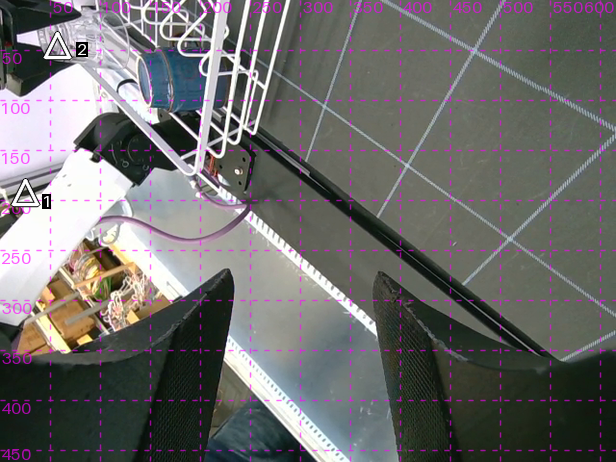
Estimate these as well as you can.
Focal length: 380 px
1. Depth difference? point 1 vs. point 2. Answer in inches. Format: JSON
{"result_in": 12.4}
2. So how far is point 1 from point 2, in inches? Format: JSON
{"result_in": 17.0}
